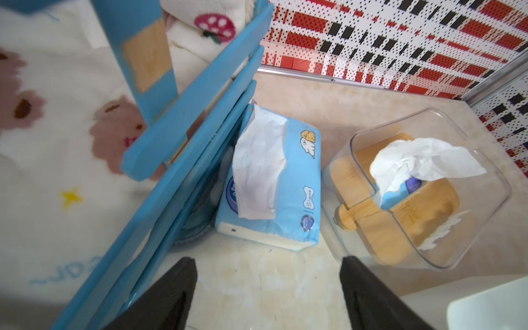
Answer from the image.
* **tool tip to the tissue paper at (x=285, y=185):** 9.4 centimetres.
* **left/right shift for the blue crib at (x=200, y=100):** 4.0 centimetres left.
* **the blue crib at (x=200, y=100) approach-axis distance ahead of gripper:** 5.2 centimetres.
